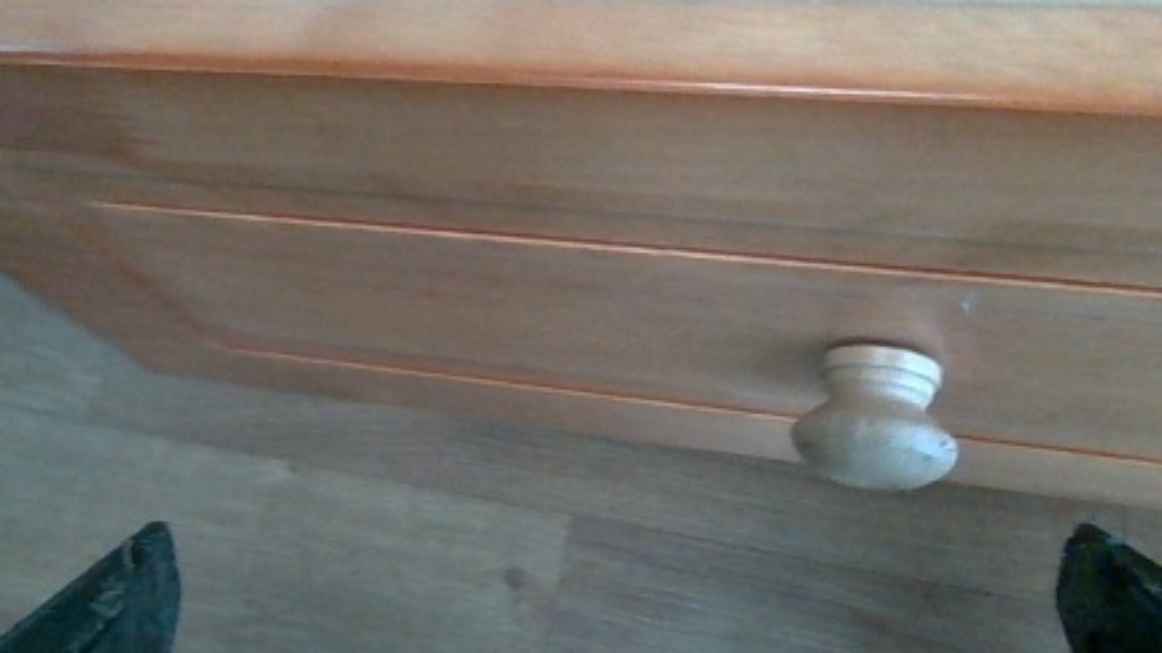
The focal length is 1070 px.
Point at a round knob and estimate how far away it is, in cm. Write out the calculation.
Pixel: (878, 415)
Endpoints: (875, 342), (875, 490)
Span in pixels = 490 - 342 = 148 px
Real span: about 2.3 cm
Distance = focal length * real span / span in pixels = 1070 * 2.3 / 148 = 16.6 cm
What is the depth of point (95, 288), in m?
0.229
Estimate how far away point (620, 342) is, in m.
0.192
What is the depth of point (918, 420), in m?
0.162
